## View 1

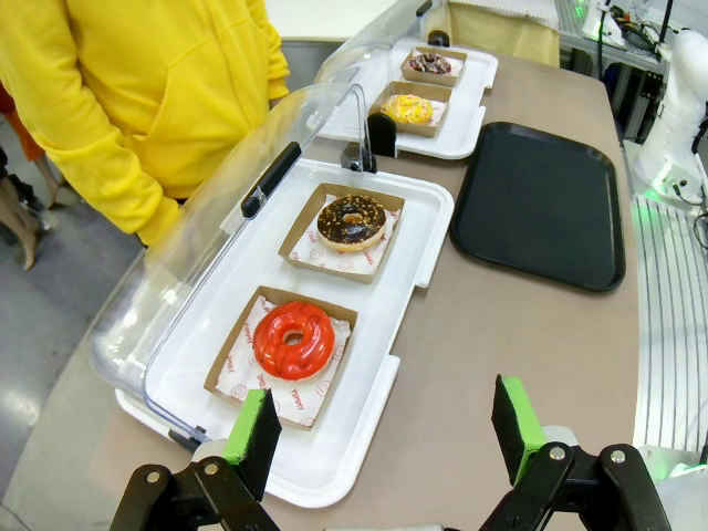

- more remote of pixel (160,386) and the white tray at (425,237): the white tray at (425,237)
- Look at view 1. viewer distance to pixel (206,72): 0.529 m
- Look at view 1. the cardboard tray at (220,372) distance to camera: 0.430 m
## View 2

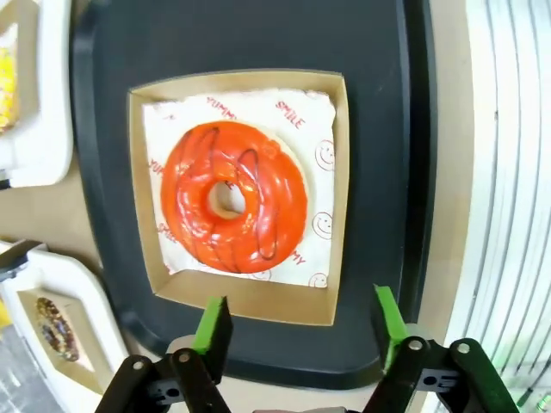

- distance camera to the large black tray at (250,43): 0.173 m
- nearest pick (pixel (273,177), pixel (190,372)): pixel (190,372)
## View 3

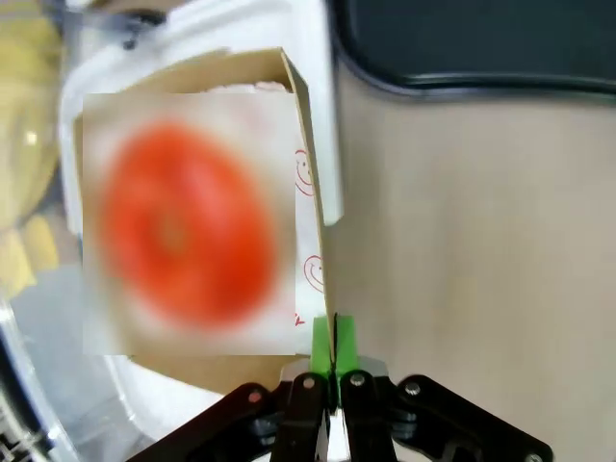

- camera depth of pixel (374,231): 0.245 m
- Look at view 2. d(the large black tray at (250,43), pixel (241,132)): 0.063 m
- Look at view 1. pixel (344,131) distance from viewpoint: 0.678 m
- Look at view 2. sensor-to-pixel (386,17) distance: 0.149 m
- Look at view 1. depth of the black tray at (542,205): 0.569 m
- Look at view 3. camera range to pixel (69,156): 0.309 m
